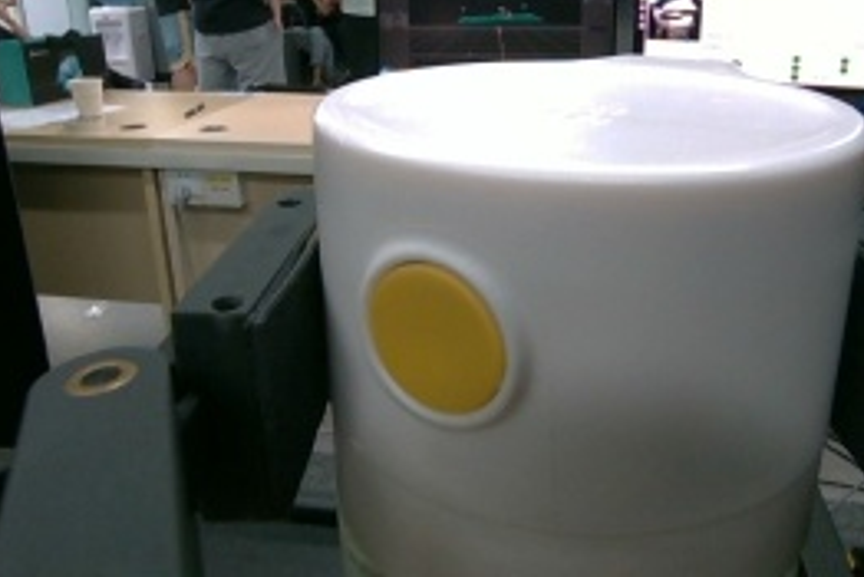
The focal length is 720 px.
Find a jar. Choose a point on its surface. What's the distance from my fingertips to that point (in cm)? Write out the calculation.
Where the fingertips would meet: pixel (553, 237), depth ~ 11.2 cm
Jar: pixel (591, 314), depth ~ 5.5 cm
Forward = object depth - fingertip depth = 5.5 - 11.2 = -5.7 cm
Right of the fingertips ~ -0.2 cm
Down from the fingertips ~ 0.2 cm
Distance = sqrt(forward**2 + right**2 + down**2) = sqrt((-5.7)**2 + (-0.2)**2 + 0.2**2) = 5.7 cm
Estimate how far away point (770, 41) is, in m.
1.631
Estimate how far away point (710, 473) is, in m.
0.060
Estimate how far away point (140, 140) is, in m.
1.468
